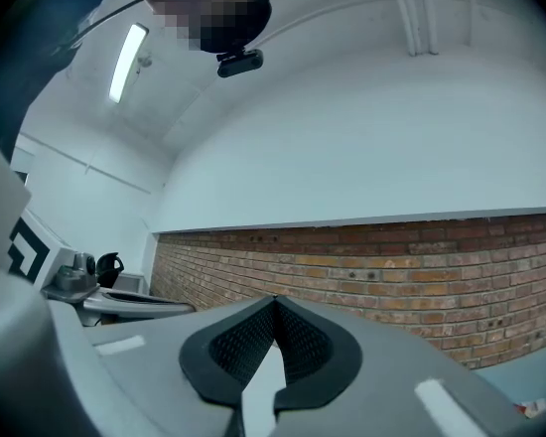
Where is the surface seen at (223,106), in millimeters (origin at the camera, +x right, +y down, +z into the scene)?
(-694, -1575, 1809)

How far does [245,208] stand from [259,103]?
3.863 feet

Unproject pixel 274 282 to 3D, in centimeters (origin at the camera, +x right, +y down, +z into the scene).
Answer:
(0.7, 35.1, 77.8)

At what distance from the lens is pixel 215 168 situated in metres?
1.332

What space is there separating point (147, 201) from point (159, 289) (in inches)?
65.81

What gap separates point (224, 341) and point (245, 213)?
84.0cm

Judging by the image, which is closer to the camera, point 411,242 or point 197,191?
point 411,242

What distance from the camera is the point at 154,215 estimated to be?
244.9 cm

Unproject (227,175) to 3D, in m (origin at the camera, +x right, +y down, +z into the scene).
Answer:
(-0.358, -0.344, 1.151)

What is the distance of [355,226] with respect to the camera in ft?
2.068

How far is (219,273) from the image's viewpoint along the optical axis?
1.064 meters

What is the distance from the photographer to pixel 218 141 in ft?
5.027

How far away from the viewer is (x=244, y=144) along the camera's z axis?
116.8 centimetres

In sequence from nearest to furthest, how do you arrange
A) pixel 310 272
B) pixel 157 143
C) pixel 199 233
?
pixel 310 272 → pixel 199 233 → pixel 157 143

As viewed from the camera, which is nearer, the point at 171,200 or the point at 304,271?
the point at 304,271

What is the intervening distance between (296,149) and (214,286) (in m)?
1.118

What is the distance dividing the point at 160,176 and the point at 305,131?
3.085 meters

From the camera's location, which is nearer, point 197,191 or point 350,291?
point 350,291

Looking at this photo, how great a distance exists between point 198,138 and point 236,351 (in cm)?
277.6

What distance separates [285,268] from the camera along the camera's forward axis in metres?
0.767

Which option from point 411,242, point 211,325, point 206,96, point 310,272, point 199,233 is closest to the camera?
point 211,325

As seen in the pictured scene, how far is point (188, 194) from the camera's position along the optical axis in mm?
1571

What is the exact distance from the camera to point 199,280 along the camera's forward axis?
1212mm
